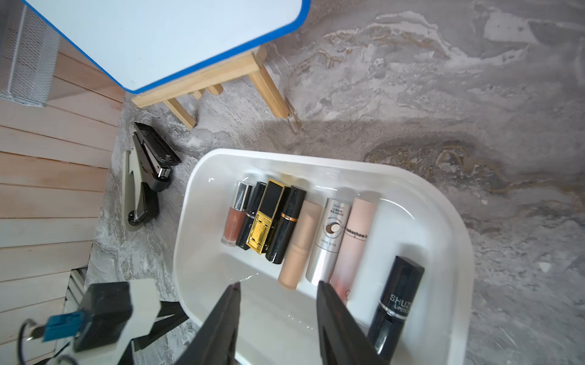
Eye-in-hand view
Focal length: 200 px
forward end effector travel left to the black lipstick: 0.04 metres.
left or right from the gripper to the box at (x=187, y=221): Left.
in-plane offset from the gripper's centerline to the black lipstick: 0.09 metres to the right; 0.06 metres down.
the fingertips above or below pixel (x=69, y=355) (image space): Above.
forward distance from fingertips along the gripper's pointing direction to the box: 0.12 metres.
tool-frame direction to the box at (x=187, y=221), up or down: Down.
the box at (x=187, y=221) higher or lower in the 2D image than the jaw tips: Higher.
